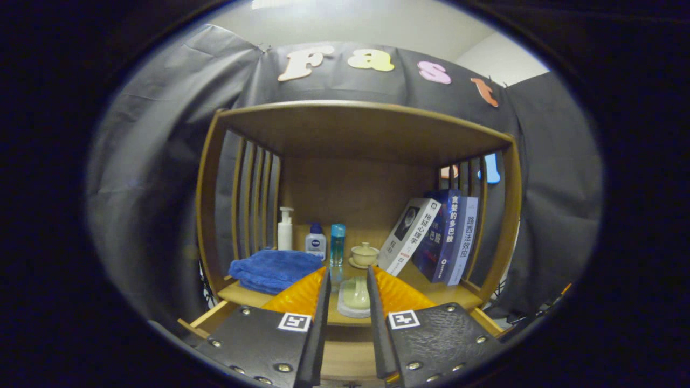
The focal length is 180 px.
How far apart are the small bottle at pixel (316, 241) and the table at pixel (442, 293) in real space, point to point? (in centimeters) My estimate is 38.4 cm.
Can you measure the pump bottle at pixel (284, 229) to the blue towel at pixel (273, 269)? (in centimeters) Somewhere around 19.9 cm.
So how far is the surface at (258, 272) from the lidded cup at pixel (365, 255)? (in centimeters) ~28.2 cm
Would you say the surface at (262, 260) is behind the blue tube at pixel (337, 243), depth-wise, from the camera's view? nope
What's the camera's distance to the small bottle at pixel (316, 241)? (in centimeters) Around 50.4 cm.
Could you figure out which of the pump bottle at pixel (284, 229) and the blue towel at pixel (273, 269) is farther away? That's the pump bottle.
